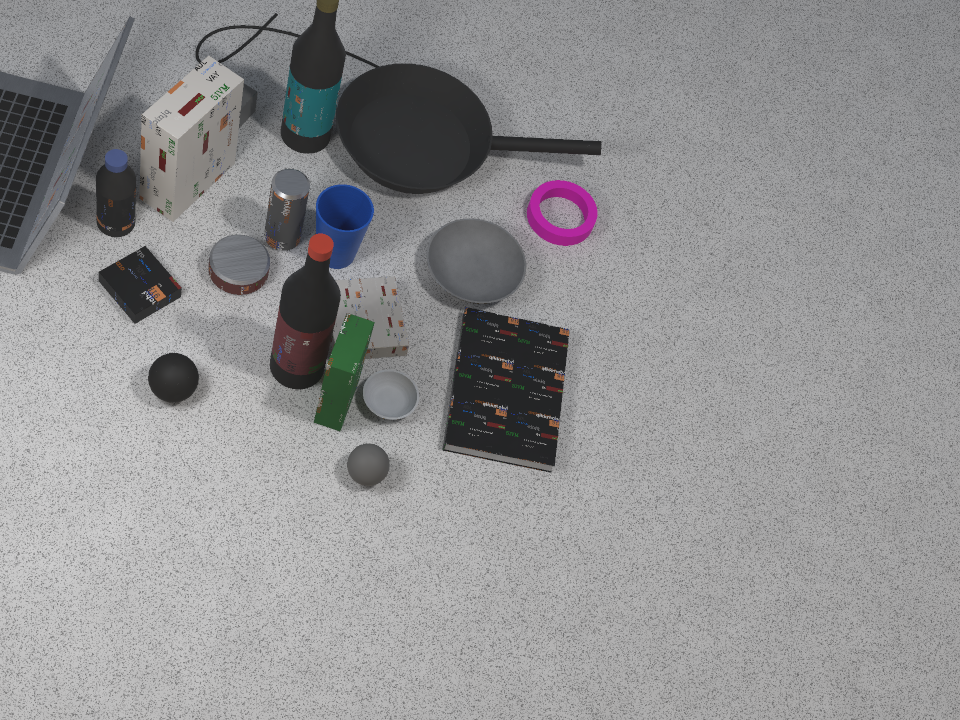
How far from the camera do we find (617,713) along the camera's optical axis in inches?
80.64

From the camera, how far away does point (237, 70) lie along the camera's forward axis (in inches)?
96.64

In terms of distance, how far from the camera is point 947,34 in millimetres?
2808

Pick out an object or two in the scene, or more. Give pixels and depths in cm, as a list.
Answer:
- ball [368,464]: 209.7 cm
- book [507,390]: 223.5 cm

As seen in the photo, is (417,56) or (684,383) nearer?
(684,383)

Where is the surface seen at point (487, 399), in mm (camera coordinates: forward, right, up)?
(2222, 10, -55)

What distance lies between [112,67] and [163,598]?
0.718 m

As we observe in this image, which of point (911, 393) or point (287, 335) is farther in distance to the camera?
point (911, 393)

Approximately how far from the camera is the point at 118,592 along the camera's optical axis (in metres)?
1.999

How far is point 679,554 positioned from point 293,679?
1.829ft

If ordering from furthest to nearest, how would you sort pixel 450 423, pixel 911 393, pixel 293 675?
pixel 911 393 > pixel 450 423 > pixel 293 675

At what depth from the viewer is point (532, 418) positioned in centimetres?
222.0

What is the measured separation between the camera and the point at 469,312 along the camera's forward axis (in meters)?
2.289

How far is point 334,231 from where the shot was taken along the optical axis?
2.209 m

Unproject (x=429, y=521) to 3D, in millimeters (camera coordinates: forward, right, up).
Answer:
(2133, -68, -216)

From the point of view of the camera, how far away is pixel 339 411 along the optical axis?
2129 mm

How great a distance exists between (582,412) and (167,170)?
26.40 inches

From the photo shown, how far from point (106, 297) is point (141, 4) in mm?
542
